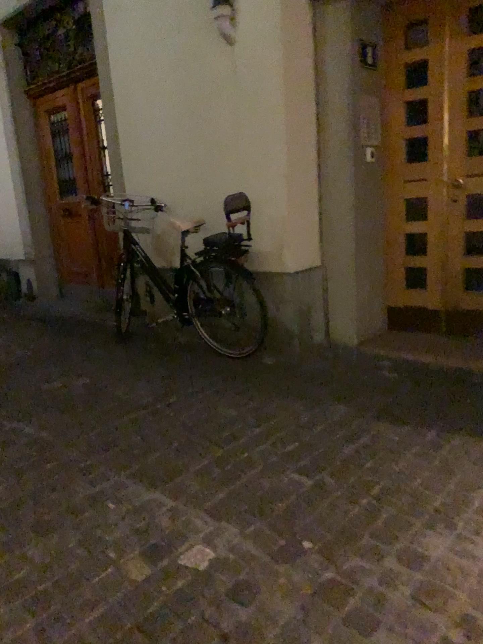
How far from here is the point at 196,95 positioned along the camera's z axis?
3600 mm

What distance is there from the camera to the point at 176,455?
7.86 ft

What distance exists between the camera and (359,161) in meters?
3.39

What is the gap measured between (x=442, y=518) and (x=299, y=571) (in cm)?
58

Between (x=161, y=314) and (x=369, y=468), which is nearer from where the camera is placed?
(x=369, y=468)

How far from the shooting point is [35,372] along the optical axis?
3.58m

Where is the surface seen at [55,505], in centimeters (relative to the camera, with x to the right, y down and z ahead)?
(-72, 75, 208)

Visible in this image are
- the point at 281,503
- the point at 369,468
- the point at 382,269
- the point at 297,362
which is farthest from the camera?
the point at 382,269

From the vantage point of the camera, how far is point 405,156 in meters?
3.51

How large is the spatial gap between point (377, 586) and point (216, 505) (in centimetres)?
66

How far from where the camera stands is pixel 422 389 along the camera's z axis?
9.55ft

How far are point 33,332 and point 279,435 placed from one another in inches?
114

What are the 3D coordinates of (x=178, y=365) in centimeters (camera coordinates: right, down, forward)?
(-41, 33, 354)

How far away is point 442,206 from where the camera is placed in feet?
11.2

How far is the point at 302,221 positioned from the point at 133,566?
2248mm

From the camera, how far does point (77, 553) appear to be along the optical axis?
1804 millimetres

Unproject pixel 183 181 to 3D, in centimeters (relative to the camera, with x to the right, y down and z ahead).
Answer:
(-41, -97, 385)

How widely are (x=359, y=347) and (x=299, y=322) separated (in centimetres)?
44

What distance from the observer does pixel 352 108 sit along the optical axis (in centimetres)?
331

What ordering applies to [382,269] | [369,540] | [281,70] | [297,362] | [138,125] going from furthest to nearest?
1. [138,125]
2. [382,269]
3. [297,362]
4. [281,70]
5. [369,540]

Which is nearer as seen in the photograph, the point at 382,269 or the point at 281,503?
the point at 281,503

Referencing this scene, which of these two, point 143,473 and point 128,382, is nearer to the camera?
point 143,473

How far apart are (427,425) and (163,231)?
2.18 meters
